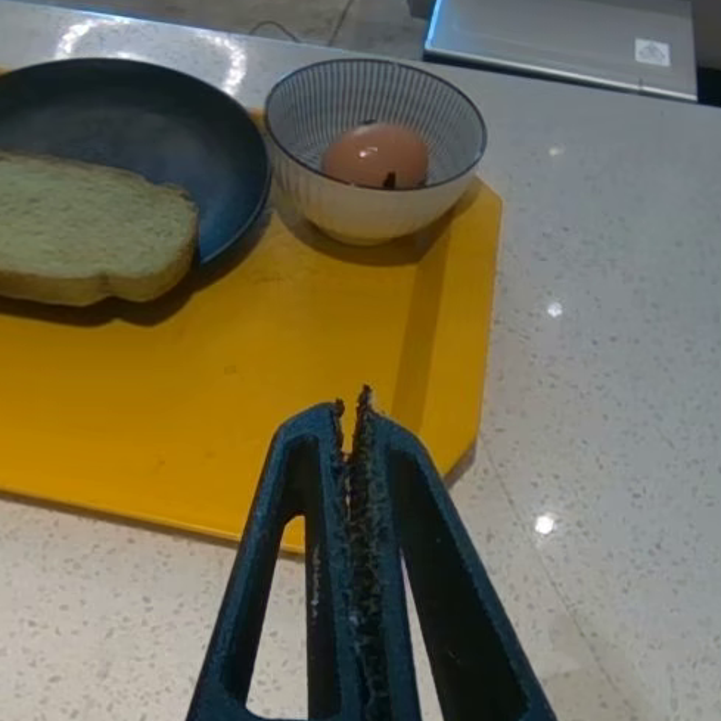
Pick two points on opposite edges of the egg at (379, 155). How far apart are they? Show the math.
Physical span ≈ 5.6 cm
Opposite edges: (323, 155), (428, 155)
Span in the image = 428 - 323 = 105 px
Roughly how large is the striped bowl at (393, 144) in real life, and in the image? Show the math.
Physical span ≈ 11.2 cm
Opposite edges: (274, 166), (485, 128)
Span in the image = sqrt((485 - 274)^2 + (166 - 128)^2) = 214 px
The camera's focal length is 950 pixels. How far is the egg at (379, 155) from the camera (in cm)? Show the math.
Distance from the camera = focal length * physical span / span in the image = 950 * 5.6 / 105 = 50.7 cm
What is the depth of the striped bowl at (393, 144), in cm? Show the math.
Distance from the camera = focal length * physical span / span in the image = 950 * 11.2 / 214 = 49.7 cm
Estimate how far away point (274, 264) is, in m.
0.503
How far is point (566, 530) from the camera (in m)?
0.417
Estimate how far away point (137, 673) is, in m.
0.372
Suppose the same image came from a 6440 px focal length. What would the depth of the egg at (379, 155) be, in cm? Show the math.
Distance from the camera = focal length * physical span / span in the image = 6440 * 5.6 / 105 = 343.5 cm
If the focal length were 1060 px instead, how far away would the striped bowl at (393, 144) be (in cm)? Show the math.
Distance from the camera = focal length * physical span / span in the image = 1060 * 11.2 / 214 = 55.5 cm
